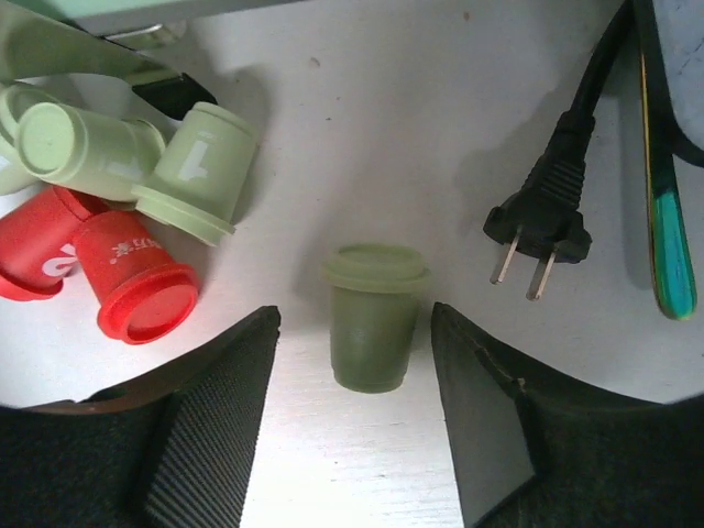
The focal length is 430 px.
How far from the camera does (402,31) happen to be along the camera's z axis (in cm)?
15.2

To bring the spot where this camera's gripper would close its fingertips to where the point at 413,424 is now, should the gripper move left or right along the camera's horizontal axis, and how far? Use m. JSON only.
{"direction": "right", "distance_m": 0.026}

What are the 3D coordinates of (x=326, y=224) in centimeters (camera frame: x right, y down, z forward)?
(-1.1, -1.5, 15.9)

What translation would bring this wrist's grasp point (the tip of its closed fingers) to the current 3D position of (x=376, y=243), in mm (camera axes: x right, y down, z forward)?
(13, -26, 6)

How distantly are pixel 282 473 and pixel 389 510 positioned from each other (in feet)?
0.139

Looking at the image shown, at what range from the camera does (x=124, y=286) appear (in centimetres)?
13.8

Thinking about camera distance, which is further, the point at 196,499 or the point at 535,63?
the point at 535,63

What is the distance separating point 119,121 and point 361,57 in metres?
0.089

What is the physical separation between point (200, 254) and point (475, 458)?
0.405 ft

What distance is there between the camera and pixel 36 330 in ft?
0.603

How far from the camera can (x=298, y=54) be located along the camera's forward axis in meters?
0.159

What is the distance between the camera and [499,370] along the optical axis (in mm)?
88

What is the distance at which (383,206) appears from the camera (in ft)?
0.507

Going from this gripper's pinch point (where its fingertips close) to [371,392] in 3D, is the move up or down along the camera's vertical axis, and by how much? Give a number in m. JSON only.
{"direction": "down", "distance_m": 0.022}

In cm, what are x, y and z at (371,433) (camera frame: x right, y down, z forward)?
(0.6, 6.1, 15.7)

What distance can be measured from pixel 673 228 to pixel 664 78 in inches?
1.92

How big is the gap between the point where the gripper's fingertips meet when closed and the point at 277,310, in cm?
2.3

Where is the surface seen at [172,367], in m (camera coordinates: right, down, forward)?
(-0.039, 0.022, 0.092)

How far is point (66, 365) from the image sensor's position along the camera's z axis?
0.181 metres

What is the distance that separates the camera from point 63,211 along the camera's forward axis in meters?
0.154

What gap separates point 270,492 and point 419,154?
13.8cm

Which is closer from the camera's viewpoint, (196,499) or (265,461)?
(196,499)

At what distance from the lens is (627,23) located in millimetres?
135

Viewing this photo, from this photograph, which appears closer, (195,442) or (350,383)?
(195,442)

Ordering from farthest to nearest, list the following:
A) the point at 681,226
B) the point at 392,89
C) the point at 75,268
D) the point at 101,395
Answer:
the point at 75,268 > the point at 392,89 > the point at 681,226 > the point at 101,395

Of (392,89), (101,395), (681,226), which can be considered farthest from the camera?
(392,89)

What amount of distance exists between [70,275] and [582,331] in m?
0.199
